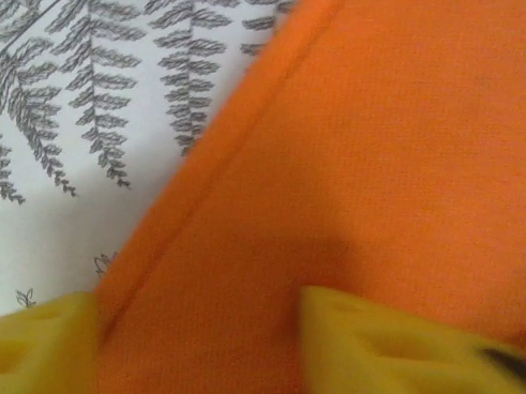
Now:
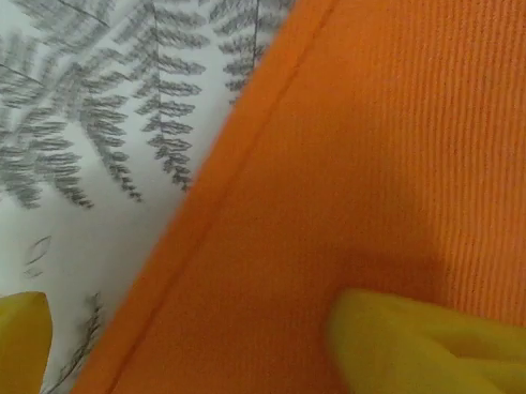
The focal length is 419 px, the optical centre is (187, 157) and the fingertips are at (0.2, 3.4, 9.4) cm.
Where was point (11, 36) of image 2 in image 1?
out of view
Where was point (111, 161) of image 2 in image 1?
[43, 154]
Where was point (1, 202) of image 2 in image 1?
out of view
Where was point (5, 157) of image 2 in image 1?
out of view
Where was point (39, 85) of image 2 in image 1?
out of view
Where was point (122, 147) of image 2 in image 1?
[55, 140]
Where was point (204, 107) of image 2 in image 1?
[139, 101]
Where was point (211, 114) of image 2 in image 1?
[147, 107]
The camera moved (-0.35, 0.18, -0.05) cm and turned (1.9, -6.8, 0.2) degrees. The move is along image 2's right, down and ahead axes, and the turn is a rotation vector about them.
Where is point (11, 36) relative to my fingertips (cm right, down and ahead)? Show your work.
Match in image 1: out of view, so can't triangulate
Depth by eye ≈ 10.0 cm
Right of the camera = (x − centre x) × depth / focal length = (11 − 187) × 10.0 / 419 = -4.2 cm
Down from the camera = (y − centre y) × depth / focal length = (36 − 157) × 10.0 / 419 = -2.9 cm
From the fingertips = (right, down, depth) − fingertips = (-4.2, -2.9, 10.0) − (0.2, 3.4, 9.4) = (-4.4, -6.3, 0.6) cm
Would the fingertips close on that exact spot? no
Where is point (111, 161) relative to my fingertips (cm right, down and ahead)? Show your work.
Match in image 1: (43, 154)
Lens distortion: small, but there's too little parallax to triangulate reliably
Depth by eye ≈ 9.8 cm
Right of the camera = (x − centre x) × depth / focal length = (111 − 187) × 9.8 / 419 = -1.8 cm
Down from the camera = (y − centre y) × depth / focal length = (161 − 157) × 9.8 / 419 = 0.1 cm
From the fingertips = (right, down, depth) − fingertips = (-1.8, 0.1, 9.8) − (0.2, 3.4, 9.4) = (-2.0, -3.3, 0.4) cm
Would the fingertips close on that exact spot? no
